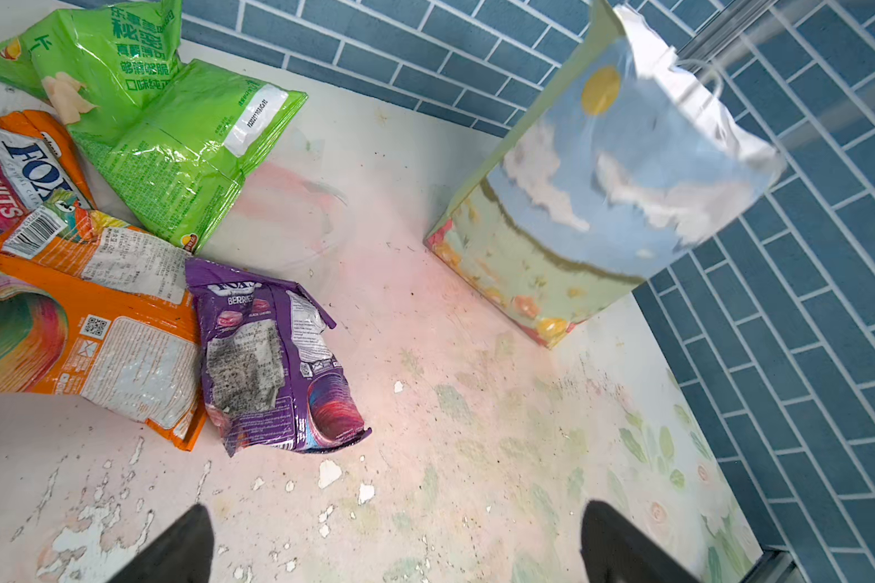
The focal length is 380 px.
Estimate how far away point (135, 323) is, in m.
0.24
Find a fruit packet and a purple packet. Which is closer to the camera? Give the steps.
Fruit packet: pixel (80, 321), depth: about 22.4 cm
Purple packet: pixel (273, 382), depth: about 26.0 cm
Comparison: 22.4 < 26.0
Answer: fruit packet
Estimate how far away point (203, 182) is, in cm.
28.9
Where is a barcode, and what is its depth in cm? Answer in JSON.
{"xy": [42, 223], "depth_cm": 23.5}
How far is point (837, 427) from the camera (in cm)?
53.2
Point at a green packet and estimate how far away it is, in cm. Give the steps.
Position in the image: (176, 167)
Endpoints: (137, 216), (237, 73)
Span in the image = sqrt((237 - 137)^2 + (216 - 73)^2) = 174 px
Actual span: about 13.1 cm
Depth = focal length * actual span / span in the image = 380 * 13.1 / 174 = 28.6 cm
